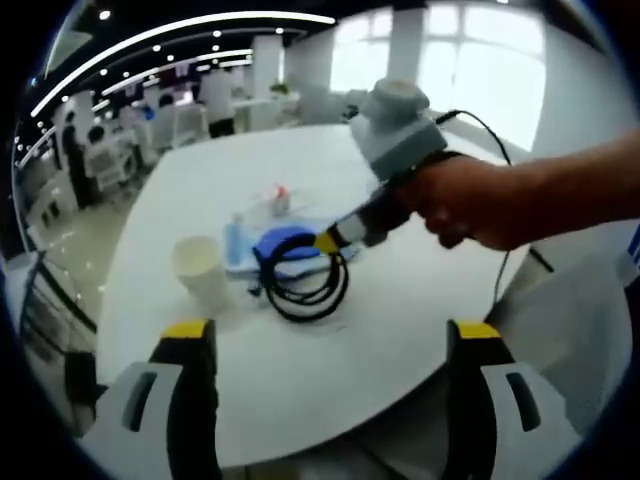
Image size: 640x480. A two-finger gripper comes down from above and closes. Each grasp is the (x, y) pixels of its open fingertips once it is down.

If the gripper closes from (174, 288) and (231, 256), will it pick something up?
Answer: Yes

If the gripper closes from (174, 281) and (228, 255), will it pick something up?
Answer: Yes

